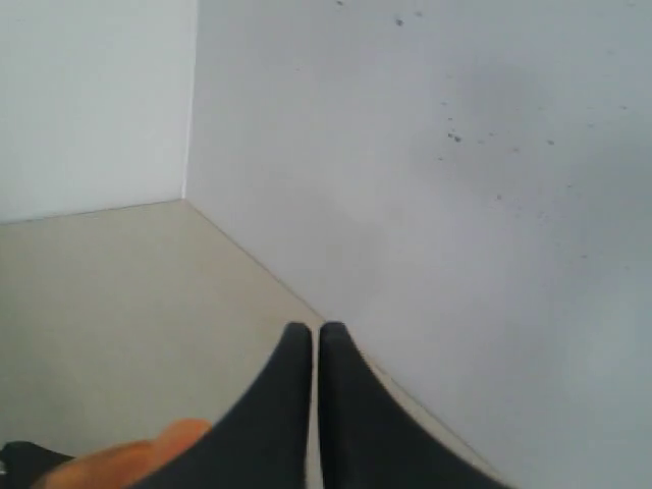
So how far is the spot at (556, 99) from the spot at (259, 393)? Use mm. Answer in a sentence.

Measured point to point, the spot at (556, 99) and the spot at (259, 393) are 418 mm apart.

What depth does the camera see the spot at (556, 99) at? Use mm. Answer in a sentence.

The spot at (556, 99) lies at roughly 423 mm from the camera.

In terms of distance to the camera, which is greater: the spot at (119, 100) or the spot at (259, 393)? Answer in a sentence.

Depth comparison of the spot at (119, 100) and the spot at (259, 393): the farther is the spot at (119, 100).

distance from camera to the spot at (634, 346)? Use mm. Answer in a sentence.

From the lens, the spot at (634, 346) is about 431 mm away.

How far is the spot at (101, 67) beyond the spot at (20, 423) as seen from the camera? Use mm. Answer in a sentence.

With the spot at (20, 423) set to zero depth, the spot at (101, 67) sits at 241 mm.

